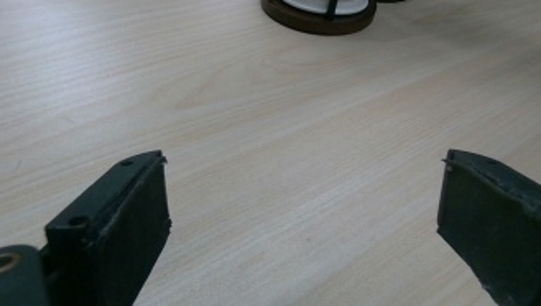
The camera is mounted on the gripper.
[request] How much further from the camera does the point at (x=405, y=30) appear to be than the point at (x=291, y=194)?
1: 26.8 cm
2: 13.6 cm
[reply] 2
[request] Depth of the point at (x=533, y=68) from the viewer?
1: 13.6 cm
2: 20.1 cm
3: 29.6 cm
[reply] 3
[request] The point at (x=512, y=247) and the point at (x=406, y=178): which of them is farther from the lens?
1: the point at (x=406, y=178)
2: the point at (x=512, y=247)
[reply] 1
